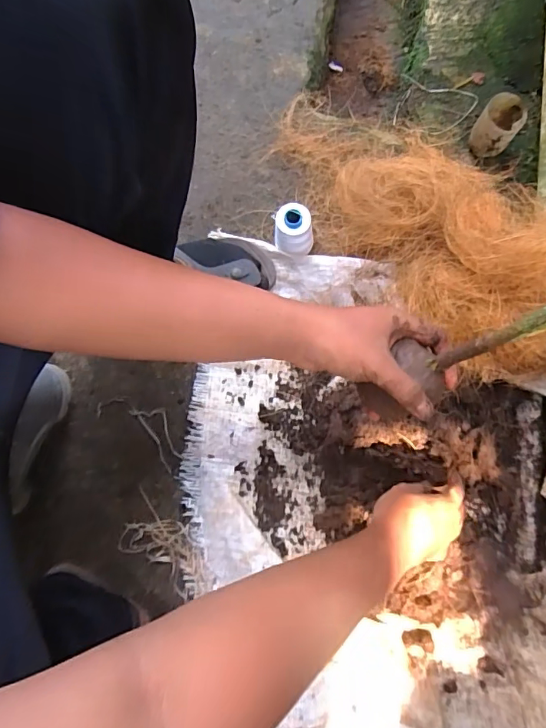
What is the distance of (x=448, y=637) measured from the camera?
2.100 ft

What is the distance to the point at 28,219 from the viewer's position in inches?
13.08

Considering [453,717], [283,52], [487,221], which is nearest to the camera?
[487,221]

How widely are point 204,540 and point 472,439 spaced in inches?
15.01

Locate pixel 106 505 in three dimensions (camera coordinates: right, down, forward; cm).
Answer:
(-21.6, 17.5, 69.9)

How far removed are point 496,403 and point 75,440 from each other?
584 mm

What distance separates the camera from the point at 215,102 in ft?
2.410

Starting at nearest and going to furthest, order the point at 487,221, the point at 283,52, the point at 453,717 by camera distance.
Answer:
1. the point at 487,221
2. the point at 453,717
3. the point at 283,52

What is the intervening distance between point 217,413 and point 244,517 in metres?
0.137

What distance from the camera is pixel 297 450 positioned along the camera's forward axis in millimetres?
685

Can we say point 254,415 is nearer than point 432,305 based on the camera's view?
No

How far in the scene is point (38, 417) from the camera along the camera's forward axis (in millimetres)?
640

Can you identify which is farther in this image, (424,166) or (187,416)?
(187,416)

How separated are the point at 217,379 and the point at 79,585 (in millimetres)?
285

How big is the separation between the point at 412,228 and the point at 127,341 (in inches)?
16.36

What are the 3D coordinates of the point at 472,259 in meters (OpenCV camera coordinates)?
(0.242, -0.129, 0.526)

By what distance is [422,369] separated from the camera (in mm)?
393

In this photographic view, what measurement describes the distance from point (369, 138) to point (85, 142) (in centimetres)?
51.3

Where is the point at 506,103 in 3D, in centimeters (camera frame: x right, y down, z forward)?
(36.2, -40.1, 61.8)

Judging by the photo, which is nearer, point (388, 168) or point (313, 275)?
point (388, 168)

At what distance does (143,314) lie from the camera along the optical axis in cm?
36.2

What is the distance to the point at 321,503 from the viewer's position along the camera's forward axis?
67.1 cm

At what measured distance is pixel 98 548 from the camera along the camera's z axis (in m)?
0.704
